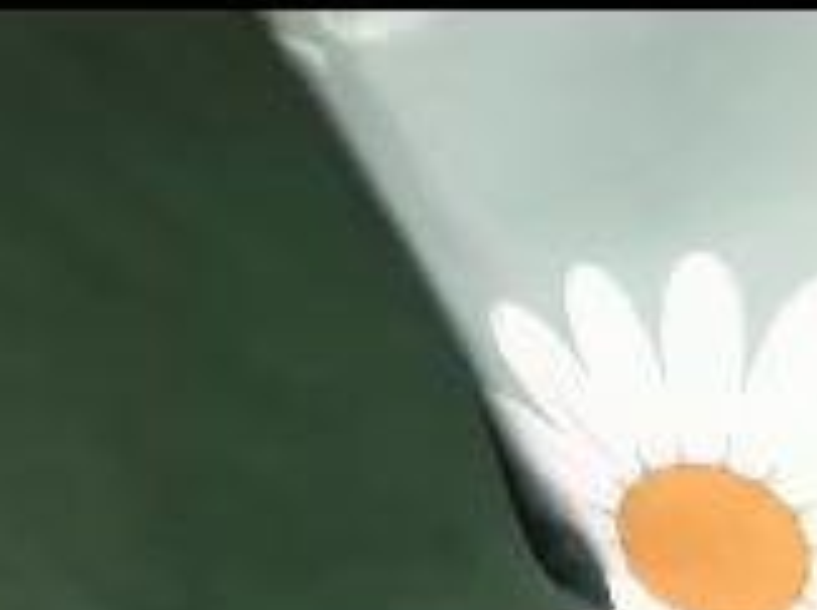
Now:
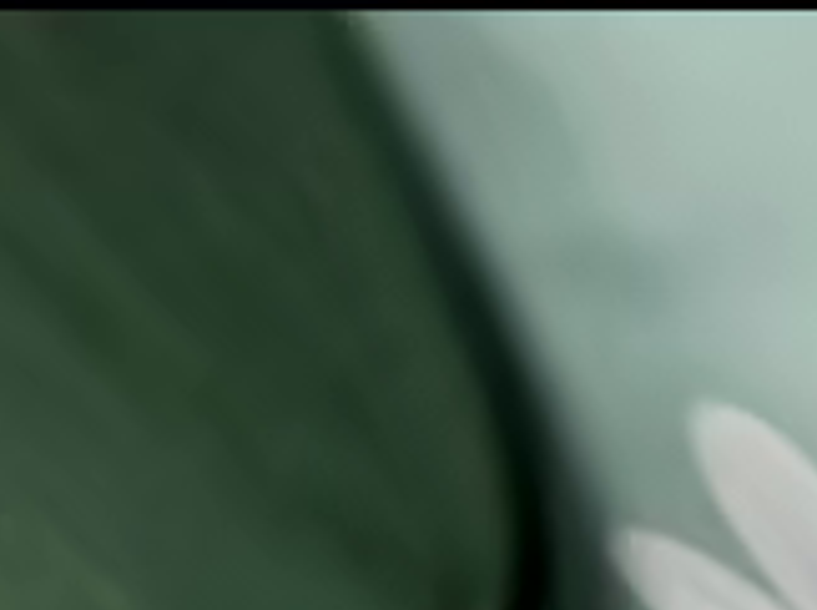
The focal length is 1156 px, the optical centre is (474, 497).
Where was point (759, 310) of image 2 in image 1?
[518, 223]
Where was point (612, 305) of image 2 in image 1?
[438, 224]
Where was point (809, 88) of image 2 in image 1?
[532, 102]
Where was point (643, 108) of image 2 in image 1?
[447, 111]
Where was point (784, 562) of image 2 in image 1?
[545, 373]
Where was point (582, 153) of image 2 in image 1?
[415, 136]
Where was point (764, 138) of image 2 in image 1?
[512, 128]
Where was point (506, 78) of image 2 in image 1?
[369, 92]
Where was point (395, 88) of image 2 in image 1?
[301, 96]
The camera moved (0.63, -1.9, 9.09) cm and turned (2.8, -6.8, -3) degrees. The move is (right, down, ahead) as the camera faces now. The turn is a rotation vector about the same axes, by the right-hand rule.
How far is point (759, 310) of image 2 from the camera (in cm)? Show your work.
In image 1: (518, 223)
Lens distortion: small
With the camera's turn undone = (518, 223) rotated by (-2.8, 6.8, 3) degrees = (668, 285)
Parallax in x = 668 - 759 = -91 px
Pixels from centre = 668 - 474 = 194 px
Depth = (focal length * move right - pixels from centre * move ahead) / parallax = (1156 * 0.63 - 194 * 9.09) / (-91) = (728.28 - 1763.46) / (-91) = -1035.18 / (-91) = 11.4 cm
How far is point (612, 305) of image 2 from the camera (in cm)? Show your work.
In image 1: (438, 224)
Lens distortion: small
With the camera's turn undone = (438, 224) rotated by (-2.8, 6.8, 3) degrees = (588, 284)
Parallax in x = 588 - 612 = -24 px
Pixels from centre = 588 - 474 = 114 px
Depth = (focal length * move right - pixels from centre * move ahead) / parallax = (1156 * 0.63 - 114 * 9.09) / (-24) = (728.28 - 1036.26) / (-24) = -307.98 / (-24) = 12.8 cm
